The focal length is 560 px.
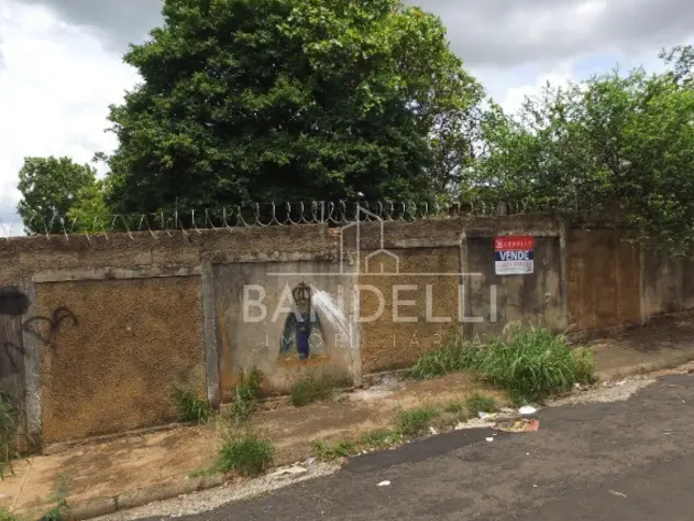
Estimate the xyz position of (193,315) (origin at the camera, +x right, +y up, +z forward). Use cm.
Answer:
(-154, -55, 562)

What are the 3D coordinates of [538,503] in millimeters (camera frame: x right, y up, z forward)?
(1257, -1595, 3552)

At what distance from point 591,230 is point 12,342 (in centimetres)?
746

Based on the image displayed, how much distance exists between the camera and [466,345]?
6.98m

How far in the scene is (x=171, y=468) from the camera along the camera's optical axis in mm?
4611

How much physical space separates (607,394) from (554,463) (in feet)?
7.56

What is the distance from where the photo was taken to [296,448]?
15.9 ft

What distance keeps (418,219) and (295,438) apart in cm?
302

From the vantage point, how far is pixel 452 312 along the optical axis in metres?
6.96

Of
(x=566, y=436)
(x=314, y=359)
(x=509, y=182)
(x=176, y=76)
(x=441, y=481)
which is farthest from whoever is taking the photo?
(x=176, y=76)

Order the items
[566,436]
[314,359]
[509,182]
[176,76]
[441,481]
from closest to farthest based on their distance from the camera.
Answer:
[441,481] < [566,436] < [314,359] < [509,182] < [176,76]

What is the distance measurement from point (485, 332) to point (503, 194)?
230cm

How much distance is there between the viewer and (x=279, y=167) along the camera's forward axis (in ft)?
35.6

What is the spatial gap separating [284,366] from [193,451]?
1415mm

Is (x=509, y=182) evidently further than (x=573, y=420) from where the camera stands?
Yes

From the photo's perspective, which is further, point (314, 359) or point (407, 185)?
point (407, 185)

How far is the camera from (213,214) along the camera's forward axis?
10.6 m

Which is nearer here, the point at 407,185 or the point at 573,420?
the point at 573,420

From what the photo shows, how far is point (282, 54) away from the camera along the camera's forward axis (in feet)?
35.1

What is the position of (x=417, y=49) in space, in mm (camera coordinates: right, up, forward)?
(1540, 4581, 12146)

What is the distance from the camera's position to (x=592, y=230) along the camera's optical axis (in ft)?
27.0

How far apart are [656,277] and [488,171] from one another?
3.54 metres

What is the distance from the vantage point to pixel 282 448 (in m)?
4.85
